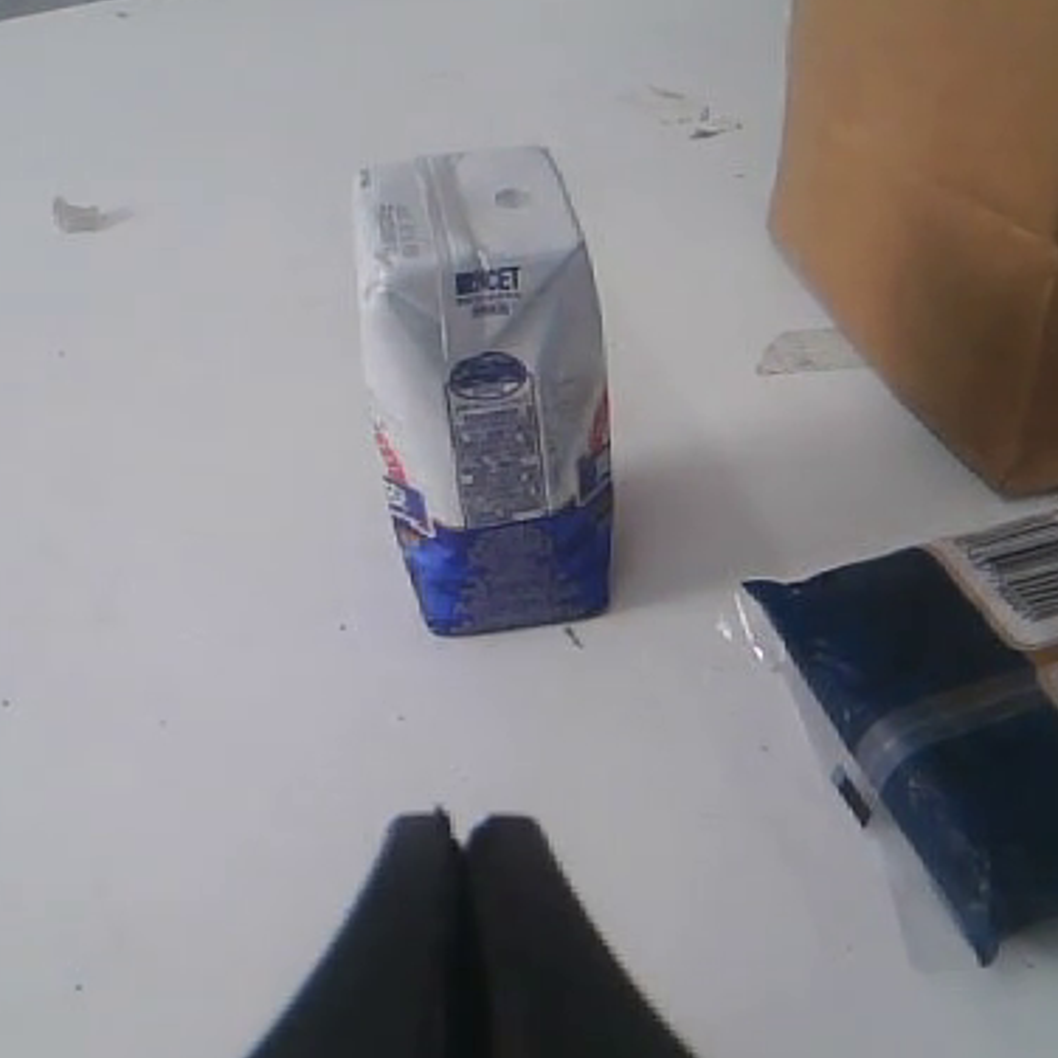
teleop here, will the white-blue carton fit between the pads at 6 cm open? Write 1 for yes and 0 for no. 1
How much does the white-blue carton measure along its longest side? about 10.8 cm
